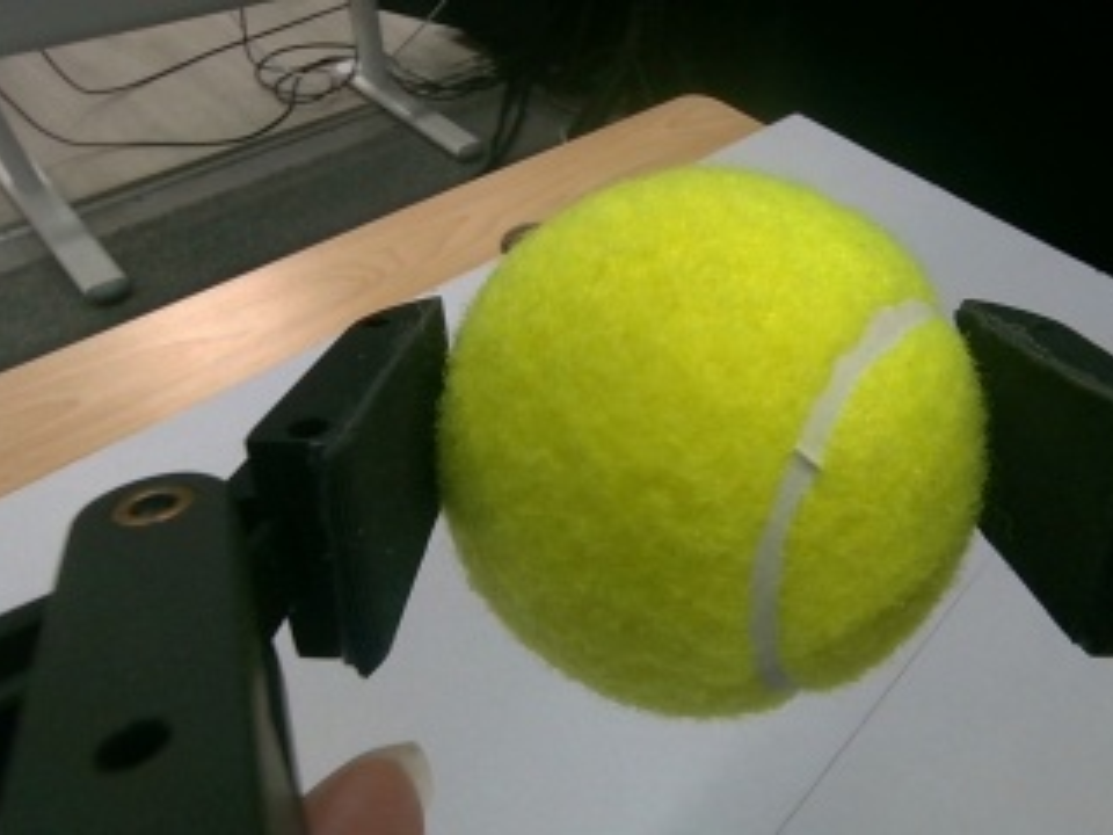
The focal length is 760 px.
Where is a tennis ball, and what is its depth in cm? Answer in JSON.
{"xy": [714, 398], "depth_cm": 7.7}
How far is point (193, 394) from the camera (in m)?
0.377
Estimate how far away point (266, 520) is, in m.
0.077
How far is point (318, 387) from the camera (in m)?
0.084
